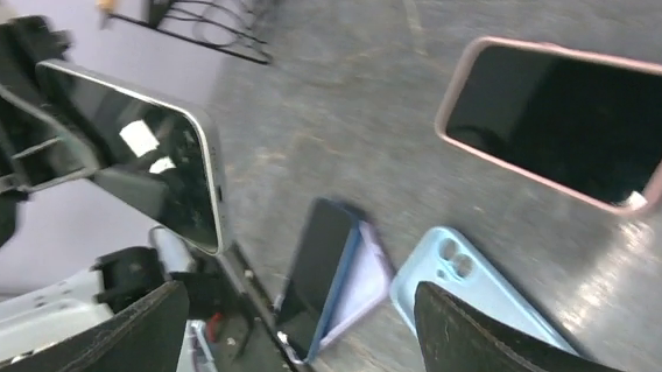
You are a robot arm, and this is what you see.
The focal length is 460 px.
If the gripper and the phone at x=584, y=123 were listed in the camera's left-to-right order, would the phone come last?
yes
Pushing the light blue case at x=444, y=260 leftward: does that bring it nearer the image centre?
yes
